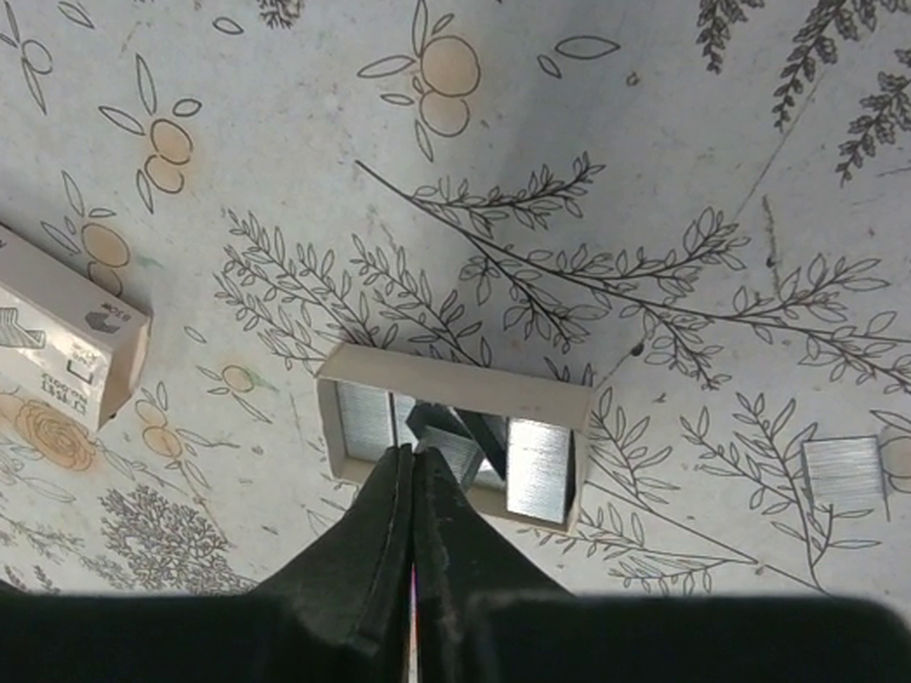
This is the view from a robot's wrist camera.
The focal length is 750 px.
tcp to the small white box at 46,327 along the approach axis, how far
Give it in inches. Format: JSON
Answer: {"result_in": 1.4}
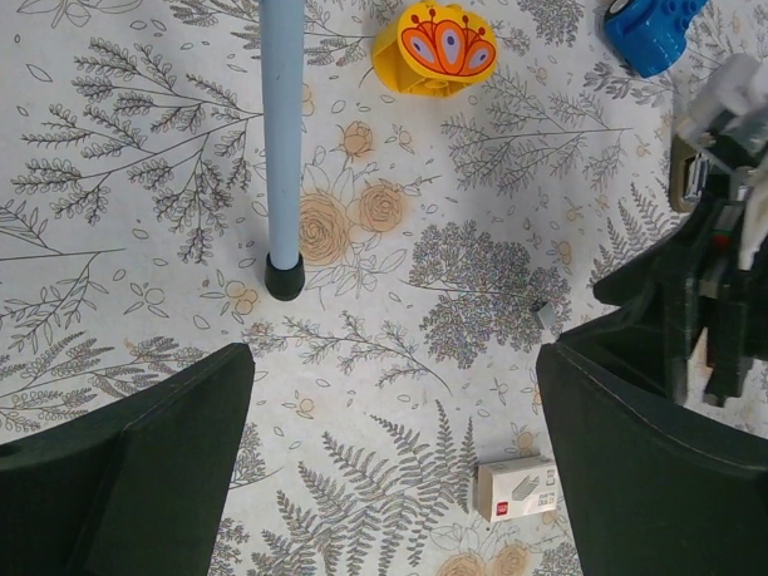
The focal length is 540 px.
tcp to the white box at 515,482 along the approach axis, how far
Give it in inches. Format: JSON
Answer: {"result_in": 1.5}
